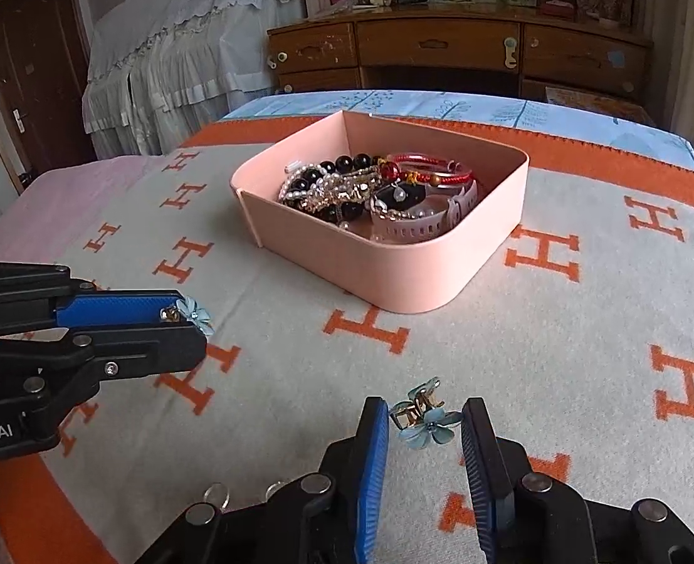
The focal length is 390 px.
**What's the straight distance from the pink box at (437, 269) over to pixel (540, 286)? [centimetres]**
approx. 6.5 cm

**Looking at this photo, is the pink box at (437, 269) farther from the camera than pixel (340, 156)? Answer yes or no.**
no

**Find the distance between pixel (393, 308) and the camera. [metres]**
approx. 0.202 m

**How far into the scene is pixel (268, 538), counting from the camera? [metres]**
approx. 0.060 m

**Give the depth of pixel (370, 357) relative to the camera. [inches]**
approx. 7.3 in

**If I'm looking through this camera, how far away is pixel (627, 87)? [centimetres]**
approx. 70.6 cm

